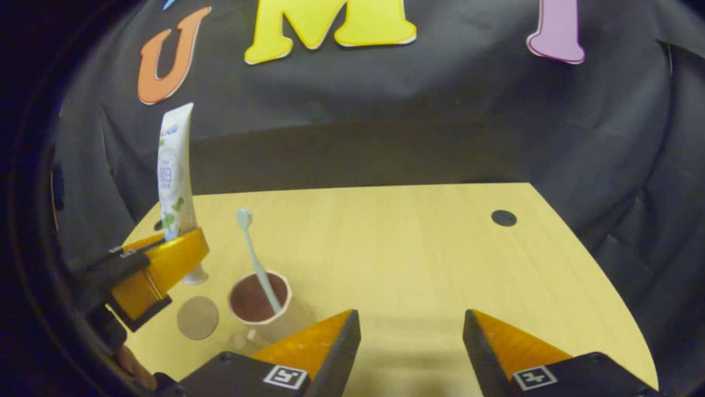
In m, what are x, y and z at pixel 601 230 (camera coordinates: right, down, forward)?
(0.733, 0.103, 0.460)

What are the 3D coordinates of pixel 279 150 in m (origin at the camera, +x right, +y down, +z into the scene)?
(-0.175, -0.125, 0.556)

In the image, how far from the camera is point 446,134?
468 millimetres

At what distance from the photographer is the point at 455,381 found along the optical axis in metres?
0.191

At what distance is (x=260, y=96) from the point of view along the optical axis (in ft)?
1.578

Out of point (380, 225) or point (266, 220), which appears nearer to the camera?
point (380, 225)

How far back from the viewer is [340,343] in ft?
0.342

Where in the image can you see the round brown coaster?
(197, 317)

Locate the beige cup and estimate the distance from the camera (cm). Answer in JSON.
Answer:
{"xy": [262, 304], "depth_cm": 27.1}

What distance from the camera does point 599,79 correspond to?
0.278m

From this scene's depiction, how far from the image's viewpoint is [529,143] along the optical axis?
43.4cm

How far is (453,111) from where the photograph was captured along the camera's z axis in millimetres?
431

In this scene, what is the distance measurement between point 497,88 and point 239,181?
2.165 feet

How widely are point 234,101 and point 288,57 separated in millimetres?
168

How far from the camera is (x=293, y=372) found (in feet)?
0.232

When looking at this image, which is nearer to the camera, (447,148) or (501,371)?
(501,371)

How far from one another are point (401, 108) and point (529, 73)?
0.276 metres

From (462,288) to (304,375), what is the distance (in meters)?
0.309

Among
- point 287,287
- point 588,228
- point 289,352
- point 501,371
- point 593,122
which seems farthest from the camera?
point 588,228

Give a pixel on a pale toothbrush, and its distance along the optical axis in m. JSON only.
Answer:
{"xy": [254, 257], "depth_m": 0.258}
